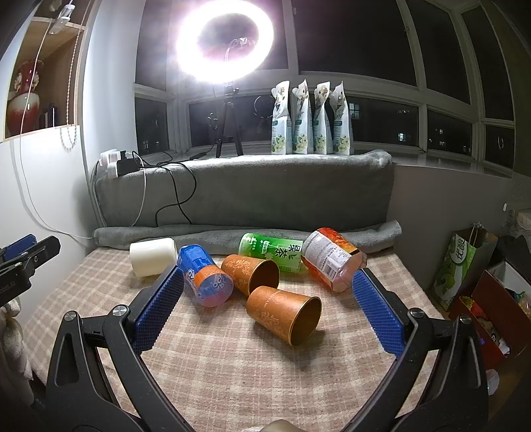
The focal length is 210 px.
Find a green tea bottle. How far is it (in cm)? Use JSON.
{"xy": [272, 253], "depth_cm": 36.8}
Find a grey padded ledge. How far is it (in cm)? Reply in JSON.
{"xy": [249, 195], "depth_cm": 45.5}
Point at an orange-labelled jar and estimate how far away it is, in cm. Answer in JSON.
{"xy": [333, 259], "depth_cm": 30.1}
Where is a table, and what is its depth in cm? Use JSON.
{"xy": [232, 366], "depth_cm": 19.9}
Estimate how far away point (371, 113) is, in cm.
106.5
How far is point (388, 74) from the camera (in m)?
0.943
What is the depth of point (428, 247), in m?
0.472
